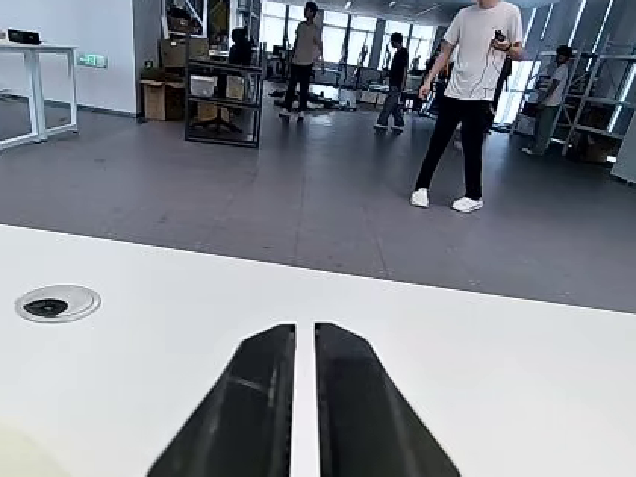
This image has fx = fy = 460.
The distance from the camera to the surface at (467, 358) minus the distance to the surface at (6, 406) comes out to 11.8cm.
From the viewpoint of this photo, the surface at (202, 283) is 42.0cm away.
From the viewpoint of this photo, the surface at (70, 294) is 37.1cm away.
